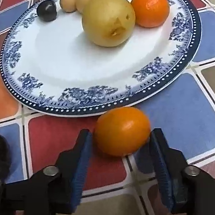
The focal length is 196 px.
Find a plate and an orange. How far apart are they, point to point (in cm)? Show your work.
Plate: pixel (105, 66), depth ≈ 17.2 cm
Orange: pixel (122, 130), depth ≈ 11.0 cm
Difference in the image plane ≈ 4.4 cm
Depth difference = 17.2 - 11.0 = 6.2 cm
Total distance = √(difference in the image plane² + depth difference²) = √(4.4² + 6.2²) = 7.6 cm
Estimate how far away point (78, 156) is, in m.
0.09
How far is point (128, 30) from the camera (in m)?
0.16
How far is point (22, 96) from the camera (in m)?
0.15
